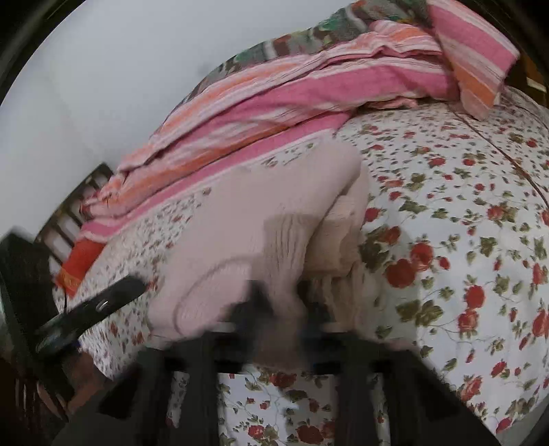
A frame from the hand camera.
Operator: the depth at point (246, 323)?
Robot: About 8.6 centimetres.
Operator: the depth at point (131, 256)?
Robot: About 41.8 centimetres.
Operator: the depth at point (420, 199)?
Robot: About 16.0 centimetres.
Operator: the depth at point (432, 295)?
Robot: About 10.9 centimetres.
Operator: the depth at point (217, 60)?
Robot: About 49.2 centimetres.
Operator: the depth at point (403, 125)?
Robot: About 29.0 centimetres.
